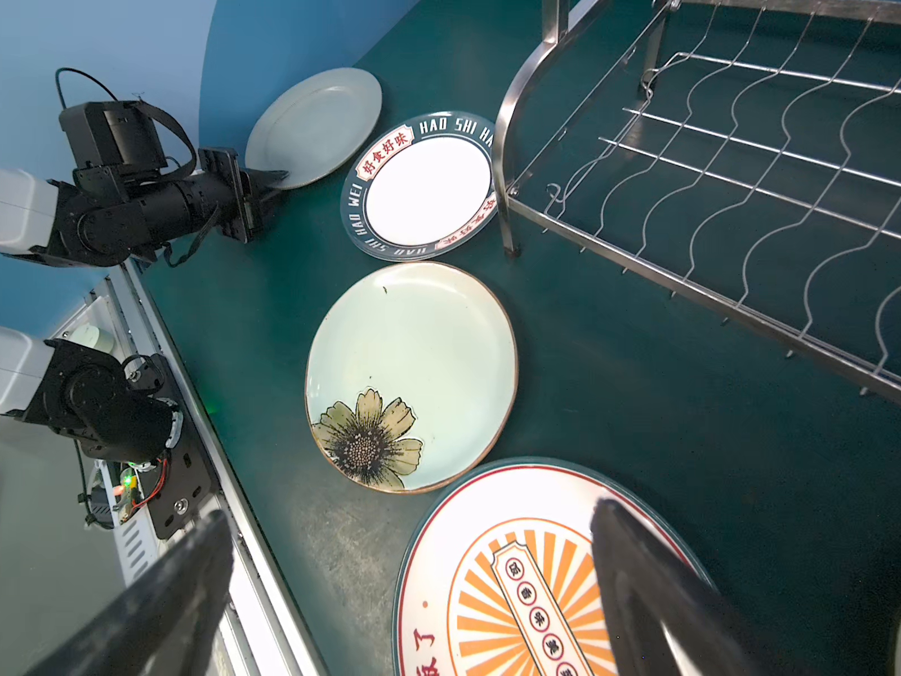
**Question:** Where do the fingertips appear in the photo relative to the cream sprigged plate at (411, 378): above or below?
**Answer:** In the photo, the fingertips are below the cream sprigged plate at (411, 378).

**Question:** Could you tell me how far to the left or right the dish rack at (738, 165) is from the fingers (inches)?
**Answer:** Best guess: 11.4 in right.

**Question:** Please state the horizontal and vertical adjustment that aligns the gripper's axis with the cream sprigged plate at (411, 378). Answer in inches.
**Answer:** Move the gripper 0.4 in right and 4.7 in down.

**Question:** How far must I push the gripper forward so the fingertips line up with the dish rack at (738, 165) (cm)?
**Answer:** 28.6 cm along the approach axis.

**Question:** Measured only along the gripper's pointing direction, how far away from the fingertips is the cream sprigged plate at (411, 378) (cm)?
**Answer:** 23.1 cm along the approach axis.

